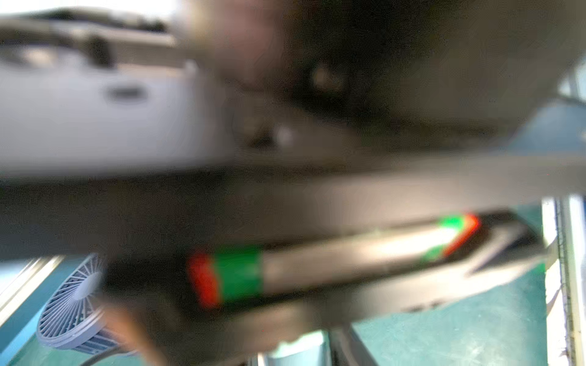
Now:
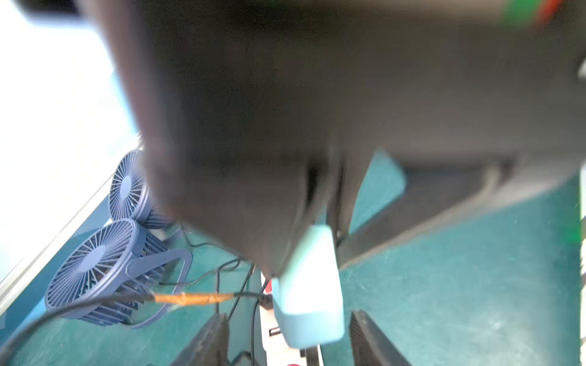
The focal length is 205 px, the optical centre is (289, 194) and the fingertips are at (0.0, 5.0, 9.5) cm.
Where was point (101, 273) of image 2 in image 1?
[91, 308]
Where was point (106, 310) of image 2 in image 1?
[101, 340]
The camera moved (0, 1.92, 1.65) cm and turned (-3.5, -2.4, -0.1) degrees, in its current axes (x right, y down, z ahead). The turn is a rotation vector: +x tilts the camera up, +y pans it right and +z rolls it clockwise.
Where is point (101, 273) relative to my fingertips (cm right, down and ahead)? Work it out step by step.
Same point in image 1: (91, 308)
Lens distortion: small, but non-square pixels can throw off triangulation
Depth by eye ≈ 24.2 cm
Right of the camera ≈ -22.2 cm
Down from the camera ≈ 8.7 cm
Offset = (right, down, depth) - fingertips = (-22.2, 8.7, 24.2) - (0.0, 5.0, 9.5) = (-22.2, 3.7, 14.7) cm
Is that point where the fingertips would close? no
